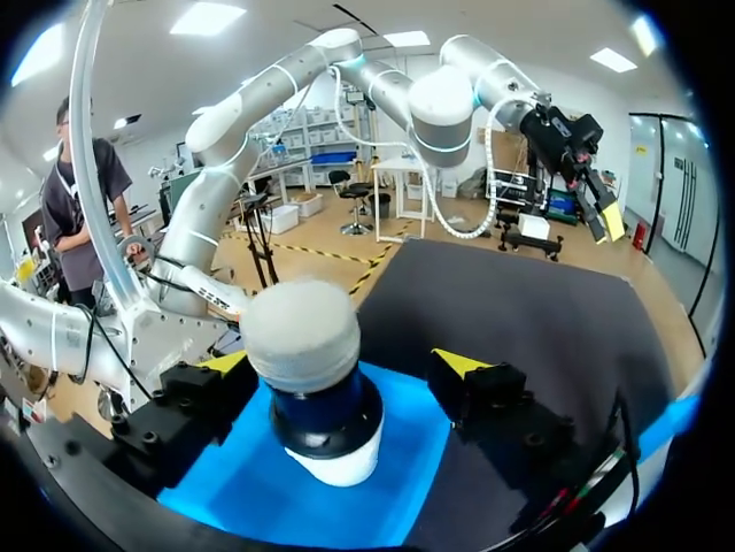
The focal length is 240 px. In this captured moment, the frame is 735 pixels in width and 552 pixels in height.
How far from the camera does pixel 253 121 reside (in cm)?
39.8

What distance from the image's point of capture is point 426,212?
8.849 feet

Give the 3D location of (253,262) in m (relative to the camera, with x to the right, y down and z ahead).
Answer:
(-0.919, -0.058, 2.084)

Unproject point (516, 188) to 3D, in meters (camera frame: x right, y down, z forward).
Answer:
(2.032, -1.019, 2.434)

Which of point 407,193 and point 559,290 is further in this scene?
point 407,193

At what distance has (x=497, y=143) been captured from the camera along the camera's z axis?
280.5 cm

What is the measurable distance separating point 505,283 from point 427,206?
252.0cm

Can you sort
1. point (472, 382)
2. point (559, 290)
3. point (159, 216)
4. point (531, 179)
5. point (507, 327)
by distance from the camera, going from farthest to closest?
point (531, 179)
point (159, 216)
point (559, 290)
point (507, 327)
point (472, 382)

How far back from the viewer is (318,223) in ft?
9.068

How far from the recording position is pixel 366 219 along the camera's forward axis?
2.756 meters

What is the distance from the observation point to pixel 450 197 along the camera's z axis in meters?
3.419

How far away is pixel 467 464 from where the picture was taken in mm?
160

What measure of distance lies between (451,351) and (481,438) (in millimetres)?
260

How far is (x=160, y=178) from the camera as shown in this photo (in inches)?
143.94

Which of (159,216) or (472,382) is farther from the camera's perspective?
(159,216)

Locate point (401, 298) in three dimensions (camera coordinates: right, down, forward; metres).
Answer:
(0.077, 0.048, 0.393)

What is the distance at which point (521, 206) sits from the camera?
2.405 meters

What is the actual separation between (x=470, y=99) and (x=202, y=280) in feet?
1.685

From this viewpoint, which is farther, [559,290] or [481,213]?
[481,213]

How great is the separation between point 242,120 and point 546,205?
385.9 cm

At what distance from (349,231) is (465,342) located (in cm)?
224.8

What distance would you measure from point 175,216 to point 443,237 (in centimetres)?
230.9

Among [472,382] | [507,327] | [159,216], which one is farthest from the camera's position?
[159,216]
